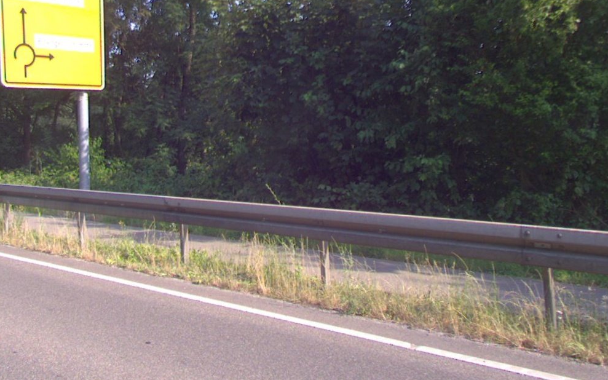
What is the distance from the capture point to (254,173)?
11337mm

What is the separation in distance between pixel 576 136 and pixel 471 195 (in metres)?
2.22

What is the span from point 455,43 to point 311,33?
7.51 ft

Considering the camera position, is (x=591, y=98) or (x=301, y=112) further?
(x=301, y=112)

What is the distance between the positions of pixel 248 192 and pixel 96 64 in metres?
4.33

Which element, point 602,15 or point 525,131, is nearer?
point 602,15

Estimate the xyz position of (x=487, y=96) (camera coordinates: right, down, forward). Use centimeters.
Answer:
(241, -124, 862)

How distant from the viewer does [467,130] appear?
29.5ft

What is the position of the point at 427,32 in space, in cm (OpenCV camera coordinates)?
(184, -233, 958)

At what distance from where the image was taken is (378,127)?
1068cm

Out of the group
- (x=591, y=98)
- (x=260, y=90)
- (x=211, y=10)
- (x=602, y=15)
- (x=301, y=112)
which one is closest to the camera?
(x=602, y=15)

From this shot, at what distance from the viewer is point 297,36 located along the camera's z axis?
10.2 meters

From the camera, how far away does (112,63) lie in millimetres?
12647

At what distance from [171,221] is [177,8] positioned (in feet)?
50.3

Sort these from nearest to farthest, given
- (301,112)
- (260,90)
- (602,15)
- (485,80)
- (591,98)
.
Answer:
(602,15) → (591,98) → (485,80) → (301,112) → (260,90)

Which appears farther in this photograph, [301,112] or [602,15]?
[301,112]

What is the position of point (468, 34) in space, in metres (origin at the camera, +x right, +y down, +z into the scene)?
(2.19, -2.07, 8.64)

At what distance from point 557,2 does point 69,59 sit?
877 centimetres

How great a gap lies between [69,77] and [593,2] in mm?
9115

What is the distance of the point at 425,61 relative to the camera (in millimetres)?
8763

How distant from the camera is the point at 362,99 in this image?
985cm

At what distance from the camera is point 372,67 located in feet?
35.7

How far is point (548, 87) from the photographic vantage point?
8.30 meters
